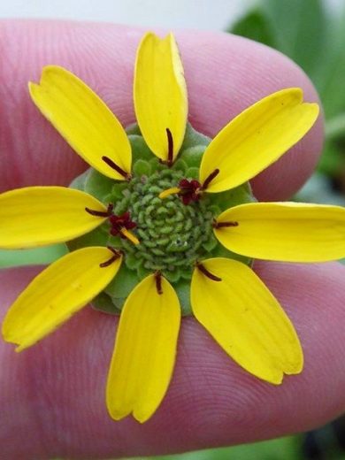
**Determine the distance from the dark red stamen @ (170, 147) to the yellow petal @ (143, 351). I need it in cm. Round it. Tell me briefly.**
The 3D distance between the dark red stamen @ (170, 147) and the yellow petal @ (143, 351) comes to 2 centimeters.

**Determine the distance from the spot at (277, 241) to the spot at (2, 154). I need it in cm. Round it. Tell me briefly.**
The 3D distance between the spot at (277, 241) and the spot at (2, 154) comes to 3 centimeters.

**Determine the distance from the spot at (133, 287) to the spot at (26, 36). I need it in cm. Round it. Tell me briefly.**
The 3D distance between the spot at (133, 287) and the spot at (26, 36) comes to 3 centimeters.

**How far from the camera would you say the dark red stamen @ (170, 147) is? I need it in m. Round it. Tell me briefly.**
Relative to the camera, the dark red stamen @ (170, 147) sits at a depth of 0.13 meters.

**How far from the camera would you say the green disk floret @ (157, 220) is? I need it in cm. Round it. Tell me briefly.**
From where the picture was taken, the green disk floret @ (157, 220) is about 13 centimeters away.

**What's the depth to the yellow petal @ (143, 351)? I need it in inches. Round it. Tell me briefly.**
In this image, the depth of the yellow petal @ (143, 351) is roughly 5 inches.

